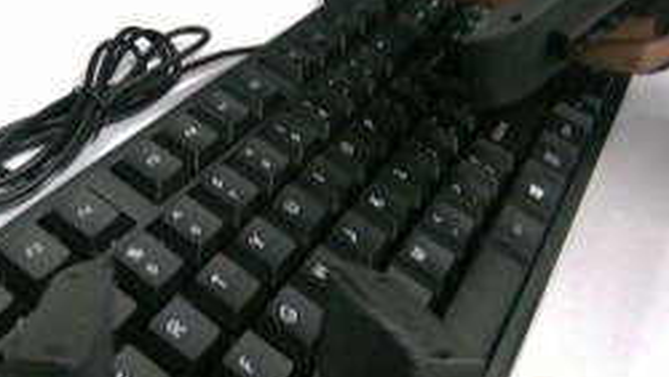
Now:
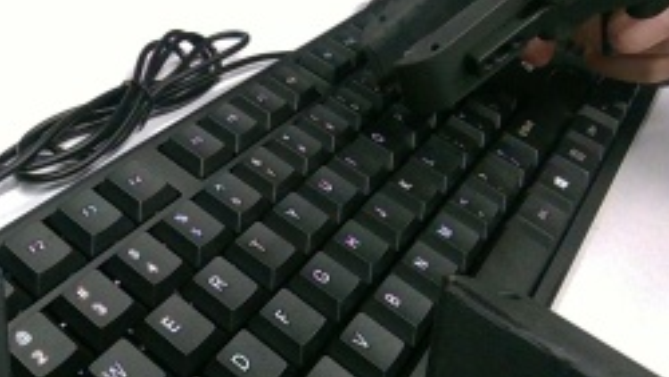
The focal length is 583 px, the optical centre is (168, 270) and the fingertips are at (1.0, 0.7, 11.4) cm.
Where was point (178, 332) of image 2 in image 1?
out of view
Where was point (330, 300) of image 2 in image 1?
[298, 342]
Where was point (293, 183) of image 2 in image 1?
[257, 205]
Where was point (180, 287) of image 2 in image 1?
[136, 336]
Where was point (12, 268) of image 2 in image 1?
out of view
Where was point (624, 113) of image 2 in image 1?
[598, 109]
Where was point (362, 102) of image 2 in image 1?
[331, 108]
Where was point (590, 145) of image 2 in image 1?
[564, 147]
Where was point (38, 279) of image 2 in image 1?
out of view
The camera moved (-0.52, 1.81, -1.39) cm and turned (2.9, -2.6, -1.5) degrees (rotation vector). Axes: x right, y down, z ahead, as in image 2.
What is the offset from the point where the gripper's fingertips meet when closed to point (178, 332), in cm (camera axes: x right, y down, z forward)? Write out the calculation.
Match in image 1: out of view, so can't triangulate
Depth by eye ≈ 14.3 cm
Right of the camera = (x - centre x) · depth / focal length = (178 - 168) · 14.3 / 583 = 0.2 cm
Down from the camera = (y - centre y) · depth / focal length = (332 - 270) · 14.3 / 583 = 1.5 cm
Offset = (right, down, depth) - fingertips = (0.2, 1.5, 14.3) - (1.0, 0.7, 11.4) = (-0.8, 0.8, 2.9) cm
Would the fingertips close on that exact spot? no
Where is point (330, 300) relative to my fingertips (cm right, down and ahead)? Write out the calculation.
Match in image 1: (298, 342)
Lens distortion: small
With the camera's turn undone = (298, 342) rotated by (-2.9, 2.6, 1.5) degrees = (325, 377)
Parallax in y = 377 - 300 = 77 px
Pixels from centre = 377 - 270 = 107 px
Depth = (focal length · move down - pixels from centre · move ahead) / parallax = (583 · 1.81 - 107 · (-1.39)) / 77 = (1055.23 - (-148.73)) / 77 = 1203.96 / 77 = 15.6 cm
Right of the camera = (x - centre x) · depth / focal length = (330 - 168) · 15.6 / 583 = 4.3 cm
Down from the camera = (y - centre y) · depth / focal length = (300 - 270) · 15.6 / 583 = 0.8 cm
Offset = (right, down, depth) - fingertips = (4.3, 0.8, 15.6) - (1.0, 0.7, 11.4) = (3.3, 0.1, 4.2) cm
Would the fingertips close on that exact spot? no
